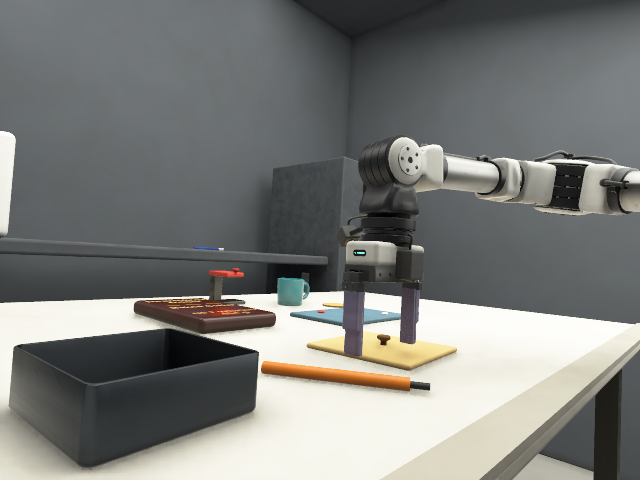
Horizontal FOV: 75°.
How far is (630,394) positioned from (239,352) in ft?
6.478

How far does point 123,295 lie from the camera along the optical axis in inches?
70.03

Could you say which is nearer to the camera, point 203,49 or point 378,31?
point 203,49

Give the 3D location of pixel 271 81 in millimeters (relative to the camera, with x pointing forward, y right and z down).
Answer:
(2366, -277, -904)

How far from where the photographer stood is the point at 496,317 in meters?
1.098

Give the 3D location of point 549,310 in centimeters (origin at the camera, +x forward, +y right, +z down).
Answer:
(193.0, 106.8, 32.8)

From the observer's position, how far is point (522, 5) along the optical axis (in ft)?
6.919

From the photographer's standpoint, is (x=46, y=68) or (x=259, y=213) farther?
(x=259, y=213)

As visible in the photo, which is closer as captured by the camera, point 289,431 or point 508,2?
point 289,431

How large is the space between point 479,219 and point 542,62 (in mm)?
813

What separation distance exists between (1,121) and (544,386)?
5.911 feet

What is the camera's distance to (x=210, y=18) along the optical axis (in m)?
2.074

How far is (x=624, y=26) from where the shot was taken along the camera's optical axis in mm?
1806

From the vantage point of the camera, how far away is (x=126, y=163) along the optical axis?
1783 mm

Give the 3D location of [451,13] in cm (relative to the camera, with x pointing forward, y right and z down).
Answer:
(237.8, 75.4, -129.8)

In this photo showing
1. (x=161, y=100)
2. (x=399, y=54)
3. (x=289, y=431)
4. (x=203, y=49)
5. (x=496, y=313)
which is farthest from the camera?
(x=399, y=54)

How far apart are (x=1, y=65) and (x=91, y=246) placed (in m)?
0.856

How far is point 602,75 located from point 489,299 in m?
1.142

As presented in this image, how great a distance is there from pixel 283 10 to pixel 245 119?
74.3 centimetres

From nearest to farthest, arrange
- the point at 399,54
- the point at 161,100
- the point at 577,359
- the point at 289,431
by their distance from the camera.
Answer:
the point at 289,431, the point at 577,359, the point at 161,100, the point at 399,54

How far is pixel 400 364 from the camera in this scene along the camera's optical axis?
0.510 meters

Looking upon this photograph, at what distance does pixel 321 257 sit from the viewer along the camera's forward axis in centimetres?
185.0

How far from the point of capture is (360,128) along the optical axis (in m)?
2.778
